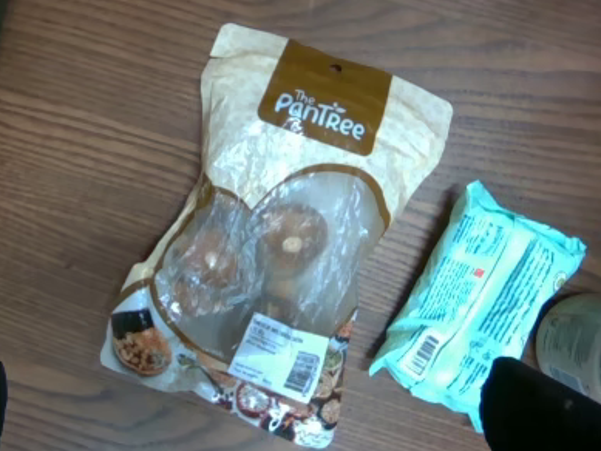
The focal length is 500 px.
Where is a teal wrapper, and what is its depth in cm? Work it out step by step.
Pixel: (505, 260)
Endpoints: (426, 401), (526, 218)
Span in pixels = √((526 − 426)² + (401 − 218)²) = 209 px
Actual span ≈ 12.1 cm
Distance = focal length × actual span ÷ span in pixels = 500 × 12.1 ÷ 209 = 28.9 cm
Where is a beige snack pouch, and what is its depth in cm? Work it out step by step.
Pixel: (323, 132)
Endpoints: (211, 402), (342, 60)
Span in pixels = √((342 − 211)² + (402 − 60)²) = 366 px
Actual span ≈ 21.7 cm
Distance = focal length × actual span ÷ span in pixels = 500 × 21.7 ÷ 366 = 29.6 cm
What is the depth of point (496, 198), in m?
0.314
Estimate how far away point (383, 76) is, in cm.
31.0
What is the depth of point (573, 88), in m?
0.316
